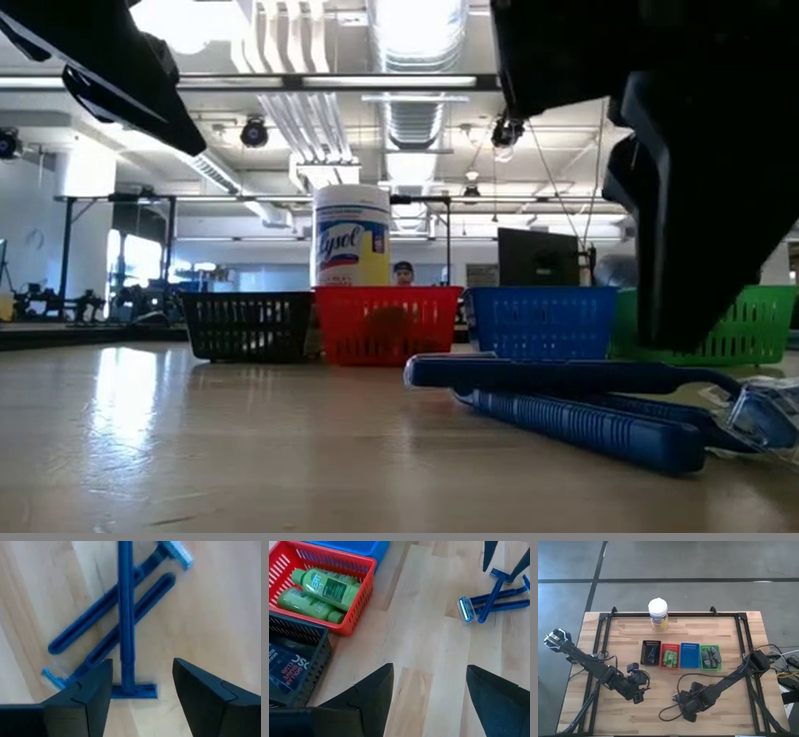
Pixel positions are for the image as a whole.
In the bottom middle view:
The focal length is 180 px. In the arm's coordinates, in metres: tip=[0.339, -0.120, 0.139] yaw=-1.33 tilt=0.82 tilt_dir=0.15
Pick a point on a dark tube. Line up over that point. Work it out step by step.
Dark tube: pixel (277, 663)
Going straight down, the gripper lands at: (413, 701)
Error right in the image ≈ -0.168 m
Error up in the image ≈ 0.038 m
Image right, in the arm's axes = (cos(yaw), sin(yaw)) = (cos(-1.33), sin(-1.33)) = (0.238, -0.971)
Image up, in the arm's axes = (-sin(yaw), cos(yaw)) = (0.971, 0.238)
Move = error right · image right + error up · image up = -0.168 · (0.238, -0.971) + 0.038 · (0.971, 0.238) = (-0.003, 0.172) m
New position = tip + move = (0.339, -0.120) + (-0.003, 0.172) = (0.336, 0.052) m
Length of the move = √((-0.003)² + 0.172²) = 0.172 m
Lined up before moving (within 0.02 m)? 0.172 ≥ 0.02, so no
